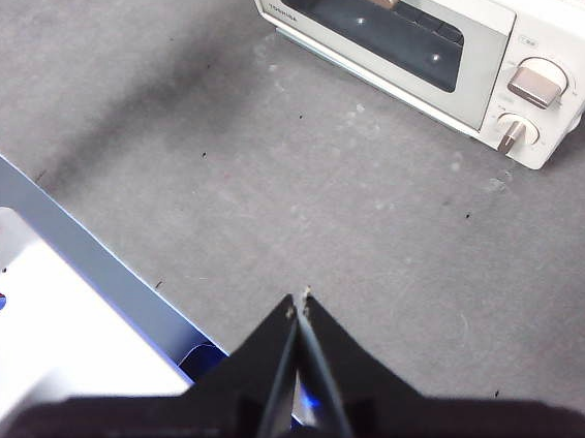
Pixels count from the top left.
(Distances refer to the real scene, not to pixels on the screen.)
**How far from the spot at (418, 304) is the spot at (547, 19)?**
262 mm

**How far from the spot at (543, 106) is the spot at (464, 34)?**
81 mm

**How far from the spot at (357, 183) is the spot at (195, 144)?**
200 mm

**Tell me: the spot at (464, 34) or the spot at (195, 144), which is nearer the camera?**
the spot at (464, 34)

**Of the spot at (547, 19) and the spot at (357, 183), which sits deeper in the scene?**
the spot at (357, 183)

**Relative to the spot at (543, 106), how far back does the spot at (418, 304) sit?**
118 mm

